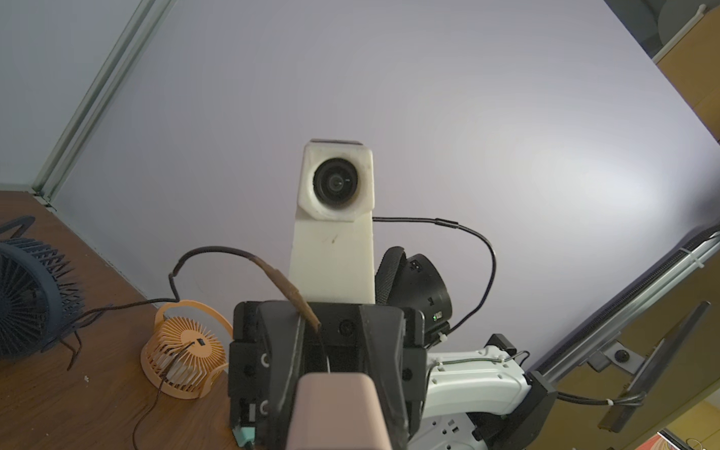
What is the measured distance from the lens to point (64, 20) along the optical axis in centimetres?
54.8

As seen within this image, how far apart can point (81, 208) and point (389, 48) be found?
68.2 centimetres

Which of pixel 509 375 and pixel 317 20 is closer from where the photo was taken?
pixel 509 375

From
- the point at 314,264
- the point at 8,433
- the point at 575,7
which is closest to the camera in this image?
the point at 314,264

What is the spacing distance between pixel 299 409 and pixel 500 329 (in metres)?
0.663

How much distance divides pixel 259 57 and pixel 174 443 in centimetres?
62.8

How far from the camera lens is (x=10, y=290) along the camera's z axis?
1.174 ft

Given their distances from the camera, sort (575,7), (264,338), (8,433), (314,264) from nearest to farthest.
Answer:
(264,338)
(314,264)
(8,433)
(575,7)

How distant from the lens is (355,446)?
0.265 feet

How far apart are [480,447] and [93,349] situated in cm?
57.1

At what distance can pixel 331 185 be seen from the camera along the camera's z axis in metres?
0.190

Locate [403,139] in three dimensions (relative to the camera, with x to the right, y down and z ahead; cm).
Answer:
(7.6, -14.0, 65.9)

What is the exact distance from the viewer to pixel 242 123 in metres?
0.677

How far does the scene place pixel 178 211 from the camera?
69.4cm

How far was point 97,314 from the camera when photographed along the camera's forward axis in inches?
21.07

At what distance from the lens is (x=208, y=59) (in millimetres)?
671

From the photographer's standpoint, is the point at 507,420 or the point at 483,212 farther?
the point at 483,212

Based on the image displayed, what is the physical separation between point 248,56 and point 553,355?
30.93 inches

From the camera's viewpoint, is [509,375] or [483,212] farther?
[483,212]

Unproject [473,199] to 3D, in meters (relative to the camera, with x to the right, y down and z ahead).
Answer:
(0.206, -0.038, 0.660)

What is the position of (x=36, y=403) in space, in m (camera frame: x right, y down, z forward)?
(-0.393, 0.200, 0.363)

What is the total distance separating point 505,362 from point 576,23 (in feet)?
1.744

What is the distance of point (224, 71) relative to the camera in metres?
0.671
